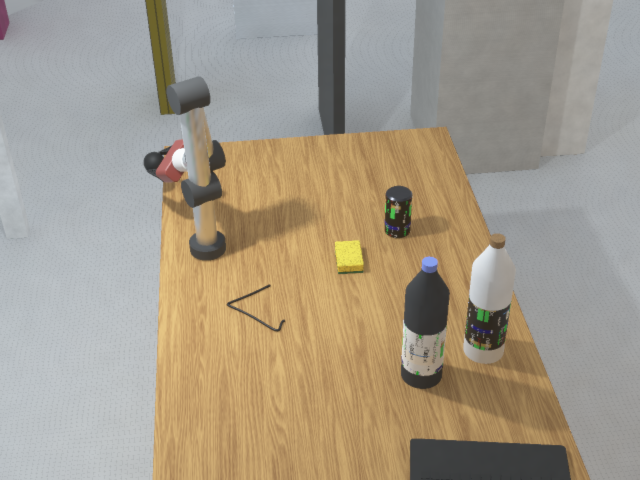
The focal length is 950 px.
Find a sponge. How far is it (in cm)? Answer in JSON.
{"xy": [349, 257], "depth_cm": 230.5}
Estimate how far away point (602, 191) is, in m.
3.69
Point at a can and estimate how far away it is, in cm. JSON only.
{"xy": [398, 211], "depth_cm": 234.8}
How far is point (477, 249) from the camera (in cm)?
236.6
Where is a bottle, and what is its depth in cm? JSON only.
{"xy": [489, 303], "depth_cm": 195.1}
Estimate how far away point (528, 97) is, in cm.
359.7
